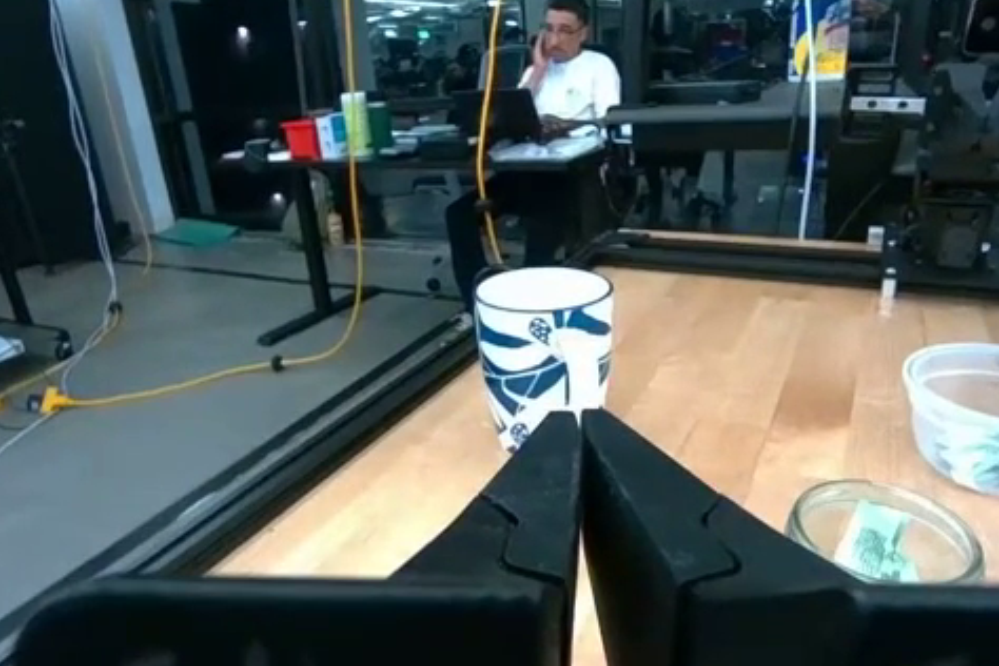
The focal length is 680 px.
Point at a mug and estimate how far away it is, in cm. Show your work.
Location: (542, 306)
Edges: (481, 359), (610, 359)
Size in the image = 610 - 481 = 129 px
True size ≈ 7.6 cm
Depth = focal length * true size / size in the image = 680 * 7.6 / 129 = 40.1 cm
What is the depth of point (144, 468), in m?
2.02
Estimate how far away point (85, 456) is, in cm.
210.9
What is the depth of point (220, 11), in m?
3.93
